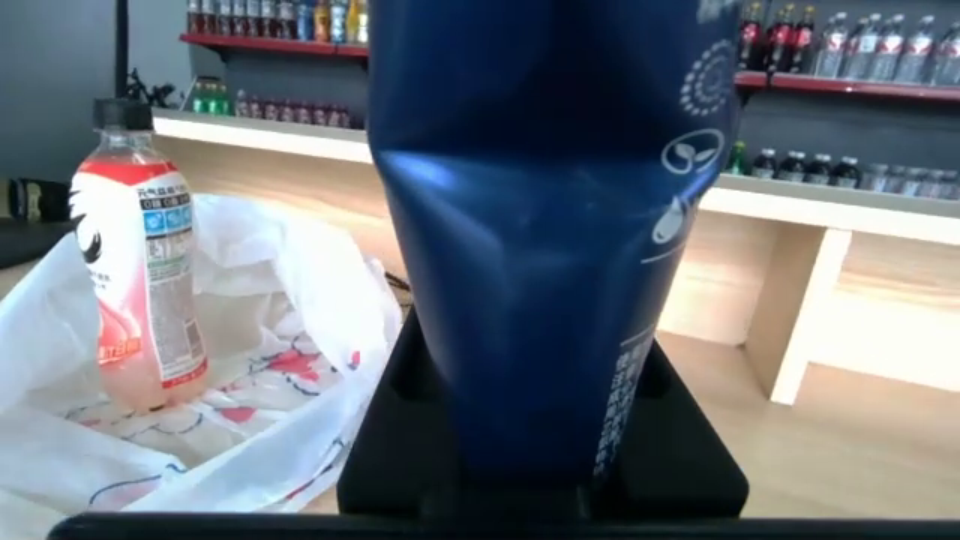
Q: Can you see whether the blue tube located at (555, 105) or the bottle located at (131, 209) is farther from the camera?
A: The bottle.
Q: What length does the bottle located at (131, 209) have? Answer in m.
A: 0.214 meters.
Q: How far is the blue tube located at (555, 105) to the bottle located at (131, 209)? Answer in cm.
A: 34.7 centimeters.
